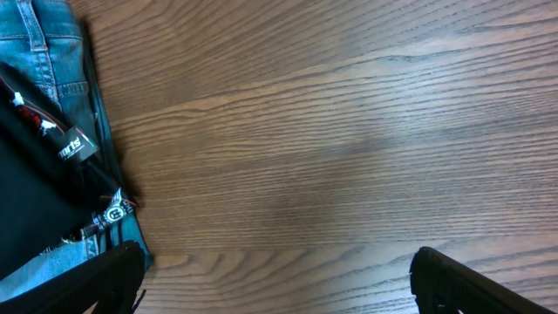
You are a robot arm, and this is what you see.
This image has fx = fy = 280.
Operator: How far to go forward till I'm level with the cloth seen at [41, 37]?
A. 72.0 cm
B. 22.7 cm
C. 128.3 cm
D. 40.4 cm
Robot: B
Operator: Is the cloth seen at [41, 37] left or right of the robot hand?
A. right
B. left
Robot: B
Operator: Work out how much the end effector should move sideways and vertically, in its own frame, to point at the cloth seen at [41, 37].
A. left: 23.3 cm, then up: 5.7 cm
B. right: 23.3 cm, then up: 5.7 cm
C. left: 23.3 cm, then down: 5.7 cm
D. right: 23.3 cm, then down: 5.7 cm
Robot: A
